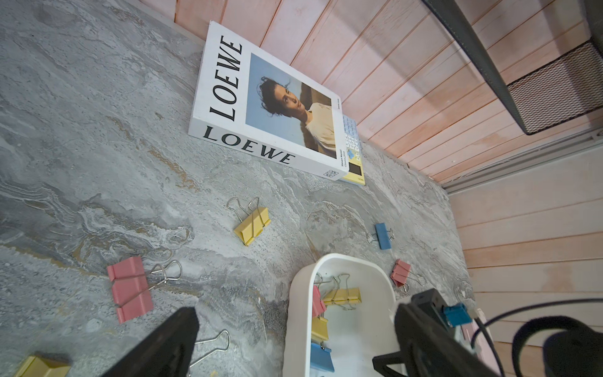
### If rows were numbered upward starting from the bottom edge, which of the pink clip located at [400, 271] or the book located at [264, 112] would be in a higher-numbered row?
the book

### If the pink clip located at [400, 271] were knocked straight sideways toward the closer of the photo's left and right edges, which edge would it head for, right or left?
right

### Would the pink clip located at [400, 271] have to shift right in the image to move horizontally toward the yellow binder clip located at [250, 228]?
no

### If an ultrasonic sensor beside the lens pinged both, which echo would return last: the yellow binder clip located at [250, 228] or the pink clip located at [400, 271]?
the pink clip

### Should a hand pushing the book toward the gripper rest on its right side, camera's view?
no

